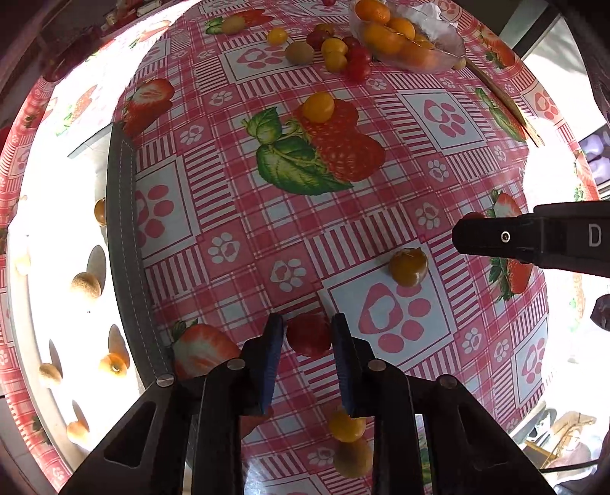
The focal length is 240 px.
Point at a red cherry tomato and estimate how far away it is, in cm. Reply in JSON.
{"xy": [309, 335], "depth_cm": 11.5}
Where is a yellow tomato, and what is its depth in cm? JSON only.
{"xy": [318, 107], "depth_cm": 13.1}
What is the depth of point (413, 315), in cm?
13.1
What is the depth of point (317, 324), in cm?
11.8
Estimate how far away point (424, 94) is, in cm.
15.7
